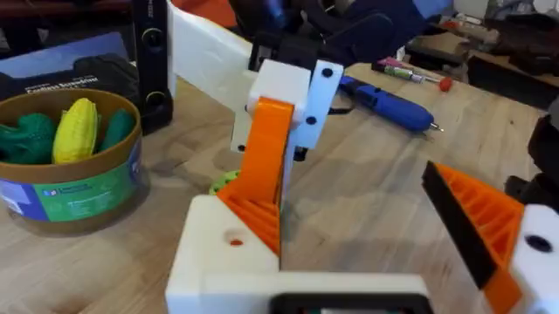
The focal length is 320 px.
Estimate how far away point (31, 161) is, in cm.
29.5
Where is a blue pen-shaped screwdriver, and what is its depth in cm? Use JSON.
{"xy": [403, 112], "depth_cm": 57.3}
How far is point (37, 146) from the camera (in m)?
0.30
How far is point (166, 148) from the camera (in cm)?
44.8
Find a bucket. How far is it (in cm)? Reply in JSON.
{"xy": [66, 199], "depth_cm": 28.0}
